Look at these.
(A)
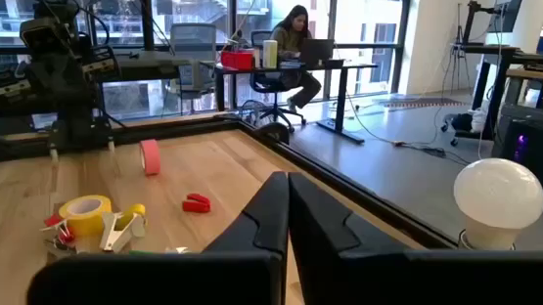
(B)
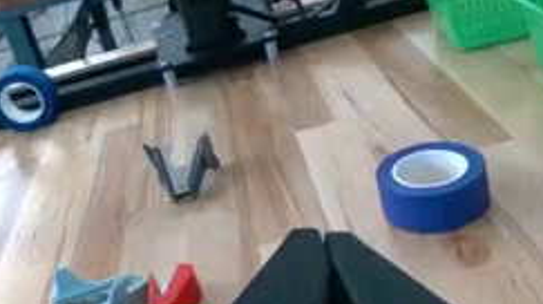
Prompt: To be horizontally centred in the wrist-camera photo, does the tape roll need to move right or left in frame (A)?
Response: Right.

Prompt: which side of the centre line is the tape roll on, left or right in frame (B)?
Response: Right.

